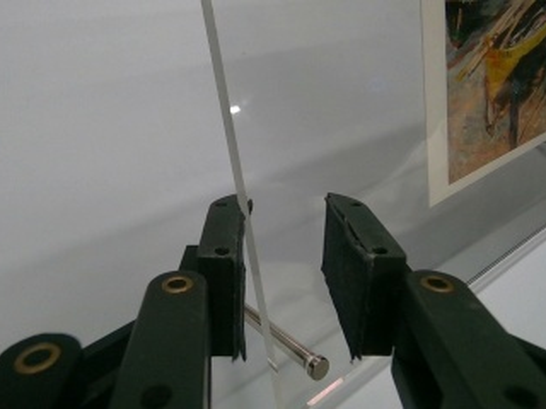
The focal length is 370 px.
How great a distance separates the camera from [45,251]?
0.165 m

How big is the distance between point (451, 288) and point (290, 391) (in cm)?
8.9

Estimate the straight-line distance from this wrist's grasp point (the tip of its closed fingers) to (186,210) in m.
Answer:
0.098

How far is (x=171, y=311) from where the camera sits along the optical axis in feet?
0.206

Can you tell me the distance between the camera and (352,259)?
0.085 meters

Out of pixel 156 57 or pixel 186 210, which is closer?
pixel 186 210

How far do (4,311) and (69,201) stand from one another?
61 mm

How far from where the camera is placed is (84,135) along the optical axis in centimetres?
21.6

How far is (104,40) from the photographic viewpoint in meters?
0.286

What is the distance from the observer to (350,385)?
0.163 m

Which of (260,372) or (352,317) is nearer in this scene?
(352,317)

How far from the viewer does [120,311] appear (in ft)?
0.513

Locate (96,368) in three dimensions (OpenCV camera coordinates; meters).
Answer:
(-0.031, 0.028, 0.062)

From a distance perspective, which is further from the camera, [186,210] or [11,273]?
[186,210]

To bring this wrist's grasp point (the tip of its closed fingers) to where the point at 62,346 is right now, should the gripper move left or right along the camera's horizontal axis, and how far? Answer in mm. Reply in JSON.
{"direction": "left", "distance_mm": 36}

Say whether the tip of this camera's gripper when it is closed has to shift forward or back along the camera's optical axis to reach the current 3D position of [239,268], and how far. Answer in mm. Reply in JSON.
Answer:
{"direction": "back", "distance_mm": 33}

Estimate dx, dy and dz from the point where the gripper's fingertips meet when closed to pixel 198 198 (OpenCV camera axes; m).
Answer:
(-0.044, -0.011, 0.092)

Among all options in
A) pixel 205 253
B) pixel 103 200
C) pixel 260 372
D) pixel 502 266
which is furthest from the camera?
pixel 502 266

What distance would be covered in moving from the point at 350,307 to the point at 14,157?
0.654 feet

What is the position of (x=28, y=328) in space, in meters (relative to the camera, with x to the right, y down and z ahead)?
(-0.100, 0.050, 0.143)

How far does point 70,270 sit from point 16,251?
0.089ft

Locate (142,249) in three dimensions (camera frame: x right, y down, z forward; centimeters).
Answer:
(-6.4, 2.2, 17.8)

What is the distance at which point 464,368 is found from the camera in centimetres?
5.4

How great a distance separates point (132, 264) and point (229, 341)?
4.31 inches

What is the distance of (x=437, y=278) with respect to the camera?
75 millimetres

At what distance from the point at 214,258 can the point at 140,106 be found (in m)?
0.202

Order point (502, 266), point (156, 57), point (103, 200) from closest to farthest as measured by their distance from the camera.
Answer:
1. point (103, 200)
2. point (502, 266)
3. point (156, 57)
